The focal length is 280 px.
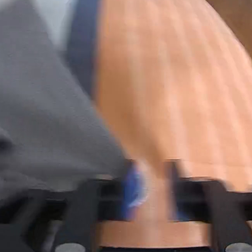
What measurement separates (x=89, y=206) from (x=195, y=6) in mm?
335

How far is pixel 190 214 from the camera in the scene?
0.310 feet

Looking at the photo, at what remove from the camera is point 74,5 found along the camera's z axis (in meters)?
0.314

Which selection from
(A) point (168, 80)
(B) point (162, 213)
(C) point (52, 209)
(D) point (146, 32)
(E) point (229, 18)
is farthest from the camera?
(E) point (229, 18)

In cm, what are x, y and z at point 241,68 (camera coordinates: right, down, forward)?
(11.7, -5.7, 27.4)

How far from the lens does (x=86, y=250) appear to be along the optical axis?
0.060 meters

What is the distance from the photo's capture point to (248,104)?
24.0cm

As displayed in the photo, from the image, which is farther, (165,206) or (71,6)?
(71,6)

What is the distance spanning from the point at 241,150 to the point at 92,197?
0.152 metres

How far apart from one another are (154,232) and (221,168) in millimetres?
67

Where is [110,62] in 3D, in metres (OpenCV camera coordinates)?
(-0.014, -0.056, 0.250)

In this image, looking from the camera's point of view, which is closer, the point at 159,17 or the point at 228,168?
the point at 228,168

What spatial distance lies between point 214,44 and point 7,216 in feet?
0.897

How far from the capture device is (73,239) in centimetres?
6.4

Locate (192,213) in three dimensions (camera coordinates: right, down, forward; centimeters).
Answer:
(2.2, 3.0, 9.4)

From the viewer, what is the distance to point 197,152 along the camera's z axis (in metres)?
0.198

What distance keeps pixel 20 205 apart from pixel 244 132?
184 millimetres

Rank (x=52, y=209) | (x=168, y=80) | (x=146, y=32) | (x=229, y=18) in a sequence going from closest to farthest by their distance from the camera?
1. (x=52, y=209)
2. (x=168, y=80)
3. (x=146, y=32)
4. (x=229, y=18)

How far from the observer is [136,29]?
28.6 centimetres

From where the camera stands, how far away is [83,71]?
242mm

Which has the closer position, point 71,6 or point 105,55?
point 105,55

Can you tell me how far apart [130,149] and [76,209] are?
0.391ft

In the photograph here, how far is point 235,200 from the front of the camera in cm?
8.2
